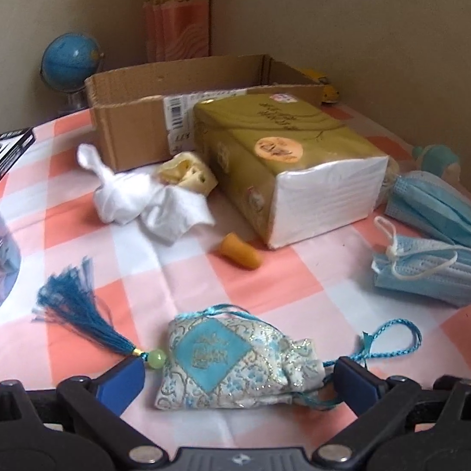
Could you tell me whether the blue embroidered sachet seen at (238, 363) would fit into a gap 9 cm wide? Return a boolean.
True
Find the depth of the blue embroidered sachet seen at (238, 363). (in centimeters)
Close to 13.3 cm.
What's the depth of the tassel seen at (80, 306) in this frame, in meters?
I'd estimate 0.177 m.
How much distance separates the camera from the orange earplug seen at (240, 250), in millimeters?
It's 196 mm away.
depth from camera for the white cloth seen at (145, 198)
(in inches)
Its depth is about 8.2 in.
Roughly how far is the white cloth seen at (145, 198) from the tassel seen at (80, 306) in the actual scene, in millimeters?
My estimate is 85 mm.
